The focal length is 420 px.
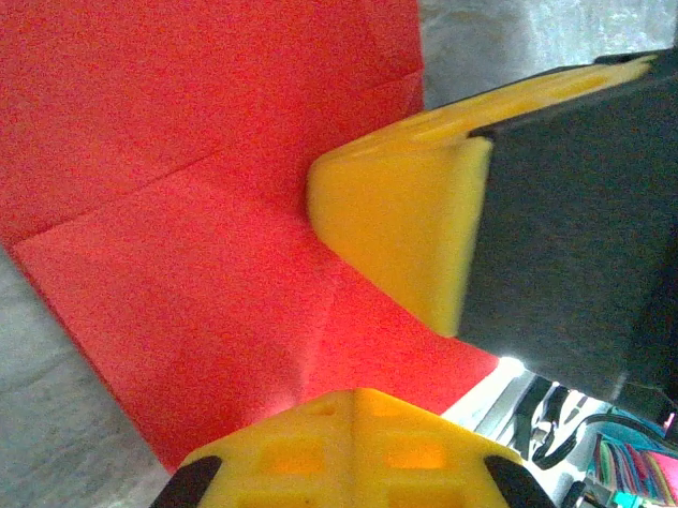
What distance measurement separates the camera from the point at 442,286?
0.231 ft

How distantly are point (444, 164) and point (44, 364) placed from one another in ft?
0.229

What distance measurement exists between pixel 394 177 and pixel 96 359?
0.059m

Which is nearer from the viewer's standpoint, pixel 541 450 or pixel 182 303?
pixel 182 303

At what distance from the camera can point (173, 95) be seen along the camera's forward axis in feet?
0.220

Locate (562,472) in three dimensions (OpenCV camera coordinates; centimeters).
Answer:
(28.4, 27.7, 52.3)

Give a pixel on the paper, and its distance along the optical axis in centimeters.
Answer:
(189,212), 7.5 centimeters

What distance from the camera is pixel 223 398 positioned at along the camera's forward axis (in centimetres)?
9.1

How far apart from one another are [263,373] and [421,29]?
0.298ft

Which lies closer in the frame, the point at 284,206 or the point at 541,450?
the point at 284,206

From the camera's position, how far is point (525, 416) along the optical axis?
0.275 m

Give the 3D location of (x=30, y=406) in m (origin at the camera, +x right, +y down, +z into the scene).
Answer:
(-0.049, 0.024, 0.067)

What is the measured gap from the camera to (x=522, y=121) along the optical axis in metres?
0.060

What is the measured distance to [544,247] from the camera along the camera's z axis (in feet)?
0.215

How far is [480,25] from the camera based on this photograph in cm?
11.8

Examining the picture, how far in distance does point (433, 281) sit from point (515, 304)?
14 mm

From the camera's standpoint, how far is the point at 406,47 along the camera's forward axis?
0.328 ft
